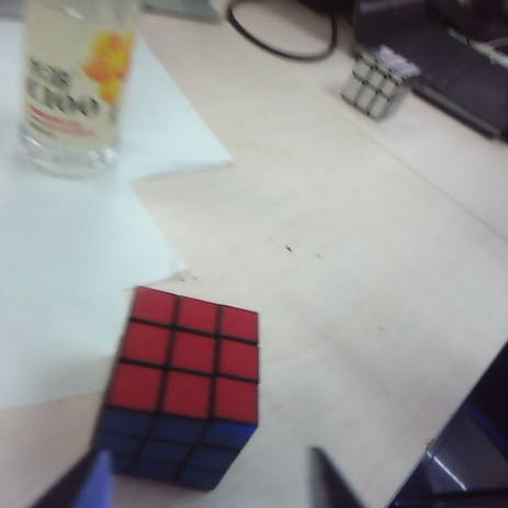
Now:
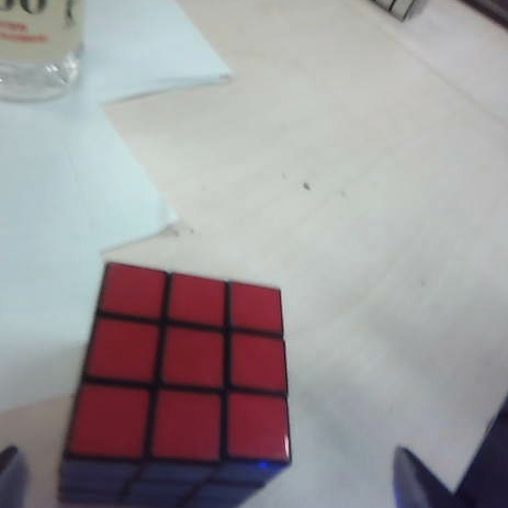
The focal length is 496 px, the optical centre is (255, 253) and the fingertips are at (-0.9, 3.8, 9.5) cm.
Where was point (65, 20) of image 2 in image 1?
[109, 120]
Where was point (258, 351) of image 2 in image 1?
[238, 352]
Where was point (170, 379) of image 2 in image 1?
[176, 365]
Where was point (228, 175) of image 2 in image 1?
[226, 237]
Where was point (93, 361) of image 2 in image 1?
[126, 349]
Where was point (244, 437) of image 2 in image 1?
[225, 406]
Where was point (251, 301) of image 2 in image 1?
[236, 318]
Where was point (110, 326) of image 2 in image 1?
[138, 327]
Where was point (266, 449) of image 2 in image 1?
[240, 415]
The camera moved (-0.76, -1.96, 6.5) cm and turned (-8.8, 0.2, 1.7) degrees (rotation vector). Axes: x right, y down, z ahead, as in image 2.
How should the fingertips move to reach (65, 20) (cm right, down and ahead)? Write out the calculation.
Same point in image 1: (109, 120)
Lens distortion: small
Without the rotation = (109, 120) rotated by (8.8, -0.2, -1.7) degrees = (94, 39)
Parallax in x = 94 - 65 = 29 px
Pixels from centre = 94 - 255 = -161 px
Depth = (focal length × move right - pixels from centre × move ahead) / parallax = (496 × (-0.76) - (-161) × 6.5) / 29 = (-376.96 - (-1046.5)) / 29 = 669.54 / 29 = 23.1 cm
Right of the camera = (x - centre x) × depth / focal length = (65 - 255) × 23.1 / 496 = -8.8 cm
Down from the camera = (y - centre y) × depth / focal length = (20 - 253) × 23.1 / 496 = -10.9 cm
Offset = (right, down, depth) - fingertips = (-8.8, -10.9, 23.1) - (-0.9, 3.8, 9.5) = (-7.9, -14.7, 13.6) cm
Between the fingers? no
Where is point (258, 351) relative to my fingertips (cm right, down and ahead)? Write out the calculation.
Same point in image 1: (238, 352)
Lens distortion: small
Without the rotation = (238, 352) rotated by (8.8, -0.2, -1.7) degrees = (238, 275)
Parallax in y = 275 - 351 = -76 px
Pixels from centre = 275 - 253 = 22 px
Depth = (focal length × move down - pixels from centre × move ahead) / parallax = (496 × (-1.96) - 22 × 6.5) / (-76) = (-972.16 - 143) / (-76) = -1115.16 / (-76) = 14.7 cm
Right of the camera = (x - centre x) × depth / focal length = (258 - 255) × 14.7 / 496 = 0.1 cm
Down from the camera = (y - centre y) × depth / focal length = (351 - 253) × 14.7 / 496 = 2.9 cm
Offset = (right, down, depth) - fingertips = (0.1, 2.9, 14.7) - (-0.9, 3.8, 9.5) = (1.0, -0.9, 5.2) cm
Between the fingers? no
